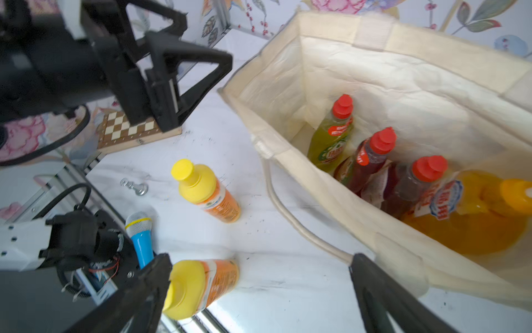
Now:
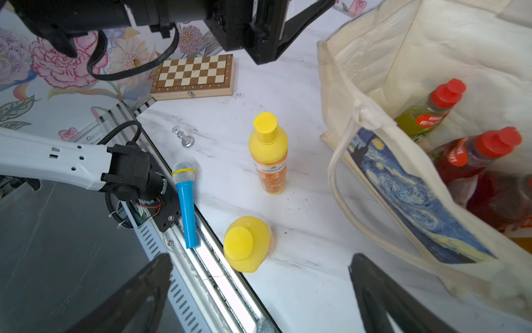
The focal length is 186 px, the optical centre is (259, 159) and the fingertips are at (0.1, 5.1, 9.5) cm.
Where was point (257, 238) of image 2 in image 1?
[186, 281]
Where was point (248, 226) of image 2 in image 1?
[176, 273]
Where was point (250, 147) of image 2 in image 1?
[181, 192]
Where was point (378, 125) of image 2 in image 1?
[270, 154]
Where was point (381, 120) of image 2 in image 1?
[274, 148]
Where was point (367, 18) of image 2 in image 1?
[255, 62]
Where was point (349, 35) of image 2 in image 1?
[245, 78]
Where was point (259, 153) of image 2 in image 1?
[188, 196]
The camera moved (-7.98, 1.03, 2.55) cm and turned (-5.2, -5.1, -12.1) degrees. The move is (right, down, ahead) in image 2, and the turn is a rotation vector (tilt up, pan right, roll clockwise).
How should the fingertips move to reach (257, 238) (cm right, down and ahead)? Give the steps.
Match in image 1: (186, 281)
Lens distortion: small
With the camera's turn undone = (186, 281) rotated by (5.2, 5.1, 12.1) degrees = (187, 240)
Shift in x = 187 − 257 = -70 px
Pixels from centre = 187 − 259 = -72 px
Depth = (focal length × move right − pixels from centre × move ahead) / shift = (186 × (-7.98) − (-72) × 2.55) / (-70) = (-1484.28 − (-183.6)) / (-70) = -1300.68 / (-70) = 18.6 cm
Right of the camera ≈ -0.3 cm
Down from the camera ≈ 7.4 cm
From the fingertips = (right, down, depth) − fingertips = (-0.3, 7.4, 18.6) − (0.1, 5.1, 9.5) = (-0.4, 2.3, 9.1) cm
Would closing now pinch that exact spot? no
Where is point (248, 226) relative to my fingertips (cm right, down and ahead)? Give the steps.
Match in image 1: (176, 273)
Lens distortion: small
With the camera's turn undone = (176, 273) rotated by (5.2, 5.1, 12.1) degrees = (180, 231)
Shift in x = 180 − 248 = -68 px
Pixels from centre = 180 − 259 = -79 px
Depth = (focal length × move right − pixels from centre × move ahead) / shift = (186 × (-7.98) − (-79) × 2.55) / (-68) = (-1484.28 − (-201.45)) / (-68) = -1282.83 / (-68) = 18.9 cm
Right of the camera ≈ -1.1 cm
Down from the camera ≈ 6.3 cm
From the fingertips = (right, down, depth) − fingertips = (-1.1, 6.3, 18.9) − (0.1, 5.1, 9.5) = (-1.2, 1.2, 9.4) cm
Would closing now pinch that exact spot? no
